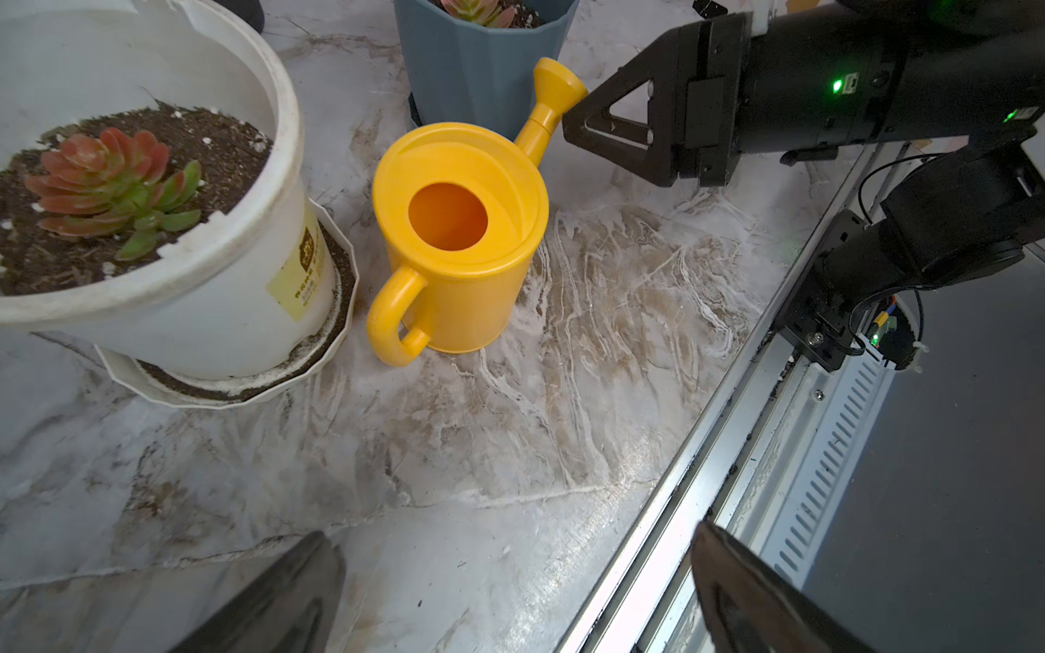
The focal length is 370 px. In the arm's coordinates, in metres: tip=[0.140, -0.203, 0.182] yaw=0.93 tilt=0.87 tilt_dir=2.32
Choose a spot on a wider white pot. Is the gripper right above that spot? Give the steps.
Wider white pot: at (190, 314)
Spot straight below the gripper: (463, 516)
Gap right in the picture ≈ -0.132 m
Gap up in the picture ≈ 0.082 m
Picture right, in the arm's axes = (cos(yaw), sin(yaw)) = (cos(0.93), sin(0.93)) = (0.598, 0.802)
Picture up, in the arm's axes = (-sin(yaw), cos(yaw)) = (-0.802, 0.598)
Move = gap right × picture right + gap up × picture up = -0.132 × (0.598, 0.802) + 0.082 × (-0.802, 0.598) = (-0.145, -0.057) m
New position = tip + move = (0.140, -0.203) + (-0.145, -0.057) = (-0.005, -0.260) m
Length of the move = √((-0.145)² + (-0.057)²) = 0.156 m
Lined up (within 0.02 m)? 0.156 ≥ 0.02, so no
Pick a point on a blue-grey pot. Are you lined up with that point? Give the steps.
Blue-grey pot: at (469, 64)
Spot straight below the gripper: (463, 516)
Gap right in the picture ≈ -0.019 m
Gap up in the picture ≈ 0.266 m
Picture right, in the arm's axes = (cos(yaw), sin(yaw)) = (cos(0.93), sin(0.93)) = (0.598, 0.802)
Picture up, in the arm's axes = (-sin(yaw), cos(yaw)) = (-0.802, 0.598)
Move = gap right × picture right + gap up × picture up = -0.019 × (0.598, 0.802) + 0.266 × (-0.802, 0.598) = (-0.225, 0.144) m
New position = tip + move = (0.140, -0.203) + (-0.225, 0.144) = (-0.085, -0.059) m
Length of the move = √((-0.225)² + 0.144²) = 0.267 m
Lined up (within 0.02 m)? 0.267 ≥ 0.02, so no
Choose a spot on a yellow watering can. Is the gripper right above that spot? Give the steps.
Yellow watering can: at (459, 184)
Spot straight below the gripper: (463, 516)
Gap right in the picture ≈ -0.021 m
Gap up in the picture ≈ 0.159 m
Picture right, in the arm's axes = (cos(yaw), sin(yaw)) = (cos(0.93), sin(0.93)) = (0.598, 0.802)
Picture up, in the arm's axes = (-sin(yaw), cos(yaw)) = (-0.802, 0.598)
Move = gap right × picture right + gap up × picture up = -0.021 × (0.598, 0.802) + 0.159 × (-0.802, 0.598) = (-0.140, 0.078) m
New position = tip + move = (0.140, -0.203) + (-0.140, 0.078) = (0.000, -0.125) m
Length of the move = √((-0.140)² + 0.078²) = 0.160 m
Lined up (within 0.02 m)? 0.160 ≥ 0.02, so no
